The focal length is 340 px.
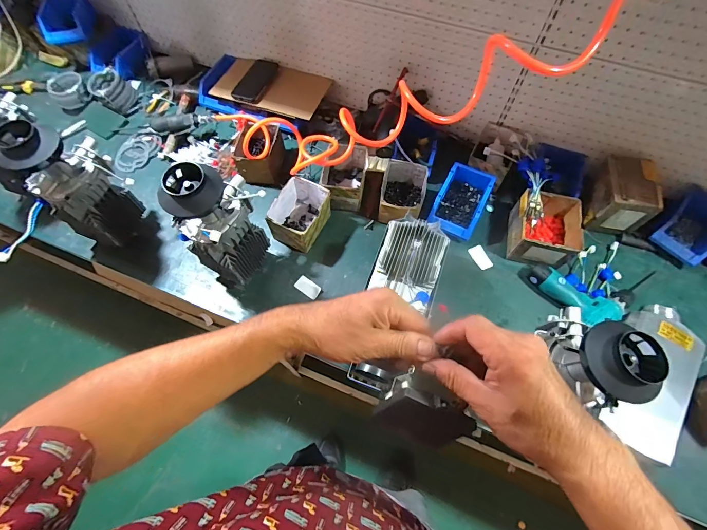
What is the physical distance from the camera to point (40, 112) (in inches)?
44.48

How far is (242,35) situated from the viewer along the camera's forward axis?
41.38 inches

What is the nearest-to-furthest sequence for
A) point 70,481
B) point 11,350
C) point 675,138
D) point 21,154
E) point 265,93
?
point 70,481
point 21,154
point 675,138
point 265,93
point 11,350

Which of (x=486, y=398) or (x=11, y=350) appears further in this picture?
(x=11, y=350)

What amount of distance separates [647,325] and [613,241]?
0.247 meters

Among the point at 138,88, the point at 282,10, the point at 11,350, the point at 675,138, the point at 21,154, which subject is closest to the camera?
the point at 21,154

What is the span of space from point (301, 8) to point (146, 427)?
100.9 centimetres

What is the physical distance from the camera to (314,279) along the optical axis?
0.867 meters

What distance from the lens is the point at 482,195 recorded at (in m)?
0.905

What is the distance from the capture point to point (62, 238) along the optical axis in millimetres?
922

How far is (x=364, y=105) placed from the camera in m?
1.064

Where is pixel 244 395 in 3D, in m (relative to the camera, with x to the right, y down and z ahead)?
(-0.437, 0.521, 1.377)

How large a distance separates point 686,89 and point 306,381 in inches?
55.60

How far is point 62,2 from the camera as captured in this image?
103.0 centimetres

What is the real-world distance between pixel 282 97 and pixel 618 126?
0.880 m

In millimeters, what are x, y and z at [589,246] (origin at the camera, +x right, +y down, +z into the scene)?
(619, -49, 902)

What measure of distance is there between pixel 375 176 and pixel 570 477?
32.17 inches

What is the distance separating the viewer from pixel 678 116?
0.763 metres

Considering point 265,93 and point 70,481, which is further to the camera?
point 265,93

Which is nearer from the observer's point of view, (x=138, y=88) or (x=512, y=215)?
(x=512, y=215)

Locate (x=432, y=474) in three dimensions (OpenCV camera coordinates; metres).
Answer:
(0.317, 0.843, 1.382)

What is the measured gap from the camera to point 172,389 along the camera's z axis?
296mm

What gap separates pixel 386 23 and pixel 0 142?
0.845 meters
